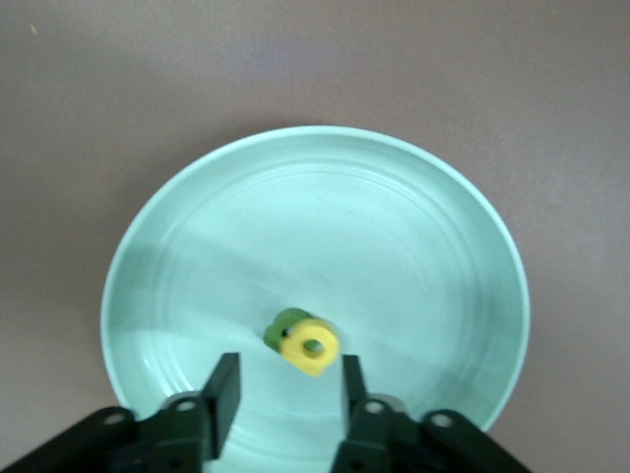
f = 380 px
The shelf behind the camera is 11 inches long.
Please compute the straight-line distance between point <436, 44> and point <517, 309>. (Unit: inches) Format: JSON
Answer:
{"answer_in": 5.0}
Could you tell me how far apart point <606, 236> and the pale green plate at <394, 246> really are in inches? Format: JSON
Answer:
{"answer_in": 4.5}
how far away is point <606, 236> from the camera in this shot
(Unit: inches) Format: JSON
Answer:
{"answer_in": 7.8}
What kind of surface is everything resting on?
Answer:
It's a plain, smooth grey-brown surface.
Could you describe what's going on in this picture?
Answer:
A round, pale green plate sits on a plain grey-brown surface, with a small yellow piece and a small green piece lying together on it. Two black gripper fingers reach in from the bottom edge, on either side of the pieces.
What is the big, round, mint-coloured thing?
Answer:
A plate
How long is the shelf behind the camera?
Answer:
11 inches
